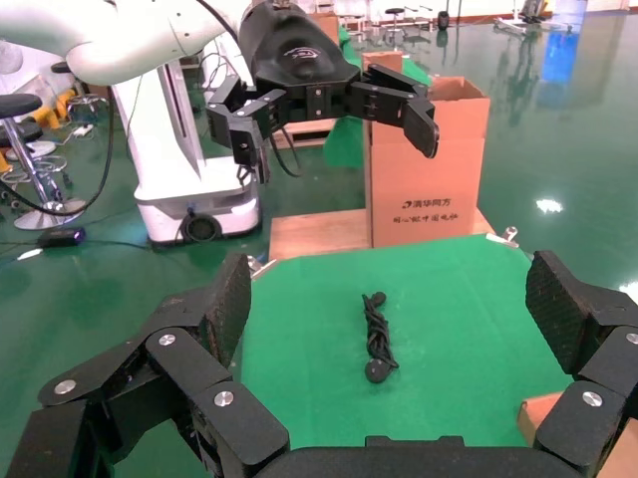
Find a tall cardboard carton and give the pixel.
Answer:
[426,164]

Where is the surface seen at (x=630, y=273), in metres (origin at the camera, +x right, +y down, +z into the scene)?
(1.282, 0.142, 1.657)

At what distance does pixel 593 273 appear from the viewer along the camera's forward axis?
66.65 inches

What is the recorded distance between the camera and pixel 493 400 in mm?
620

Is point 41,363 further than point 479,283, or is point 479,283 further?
point 41,363

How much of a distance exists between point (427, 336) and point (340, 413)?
8.23 inches

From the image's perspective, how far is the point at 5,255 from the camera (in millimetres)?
2611

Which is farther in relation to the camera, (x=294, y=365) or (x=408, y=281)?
(x=408, y=281)

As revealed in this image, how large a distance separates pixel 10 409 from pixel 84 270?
85.2 centimetres

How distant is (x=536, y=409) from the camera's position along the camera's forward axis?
21.71 inches

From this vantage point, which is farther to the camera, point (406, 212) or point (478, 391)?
point (406, 212)

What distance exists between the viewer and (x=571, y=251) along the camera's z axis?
182.1 centimetres

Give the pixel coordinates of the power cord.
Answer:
(377, 338)

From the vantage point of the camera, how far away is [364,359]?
72.0 centimetres

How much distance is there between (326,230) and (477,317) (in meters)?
1.496

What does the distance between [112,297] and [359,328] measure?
5.838 feet

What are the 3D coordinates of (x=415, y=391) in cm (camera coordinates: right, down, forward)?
(14.8, 23.5, 65.3)

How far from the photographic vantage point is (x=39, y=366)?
73.64 inches

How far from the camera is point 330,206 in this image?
251.3cm
